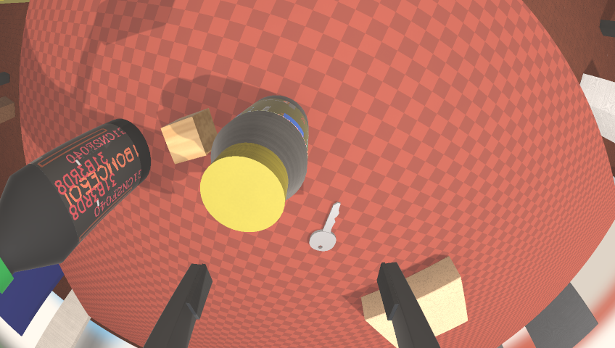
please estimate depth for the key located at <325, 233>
19.5 cm

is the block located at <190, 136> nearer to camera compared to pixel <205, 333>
Yes

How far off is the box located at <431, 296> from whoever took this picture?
19.8 cm

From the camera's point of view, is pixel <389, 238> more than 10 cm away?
Yes

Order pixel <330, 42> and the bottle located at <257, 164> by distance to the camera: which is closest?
The bottle located at <257, 164>

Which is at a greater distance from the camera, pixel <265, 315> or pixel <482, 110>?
Pixel <265, 315>

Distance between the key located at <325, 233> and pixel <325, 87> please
11.7 cm

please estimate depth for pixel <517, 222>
19.9 cm

